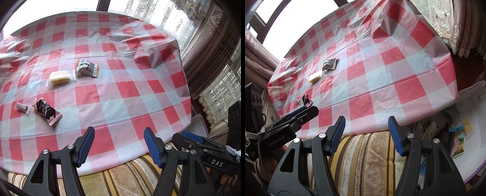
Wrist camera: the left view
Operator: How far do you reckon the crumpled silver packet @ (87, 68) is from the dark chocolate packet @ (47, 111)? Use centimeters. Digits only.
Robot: 15.4
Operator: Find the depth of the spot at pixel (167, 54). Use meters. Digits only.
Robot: 0.293
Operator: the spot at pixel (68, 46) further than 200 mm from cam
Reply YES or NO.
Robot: YES.
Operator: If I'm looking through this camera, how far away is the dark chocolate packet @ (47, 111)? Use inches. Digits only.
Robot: 5.9
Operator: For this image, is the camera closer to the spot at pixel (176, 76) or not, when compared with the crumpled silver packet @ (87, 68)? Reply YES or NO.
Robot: NO.
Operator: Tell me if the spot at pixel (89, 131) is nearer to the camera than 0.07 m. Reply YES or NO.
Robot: NO.
